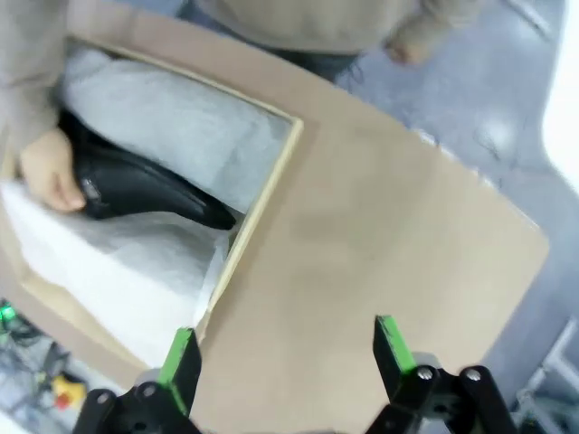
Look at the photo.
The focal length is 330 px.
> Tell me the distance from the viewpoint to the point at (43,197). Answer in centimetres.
About 30.5 cm.
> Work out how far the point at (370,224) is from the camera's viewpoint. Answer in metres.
0.419 m.
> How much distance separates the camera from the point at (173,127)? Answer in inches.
The point at (173,127) sits about 12.2 in away.
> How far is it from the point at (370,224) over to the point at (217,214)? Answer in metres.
About 0.195 m apart.
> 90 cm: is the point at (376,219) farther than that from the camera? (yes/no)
No
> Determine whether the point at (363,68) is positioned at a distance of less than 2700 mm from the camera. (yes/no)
Yes
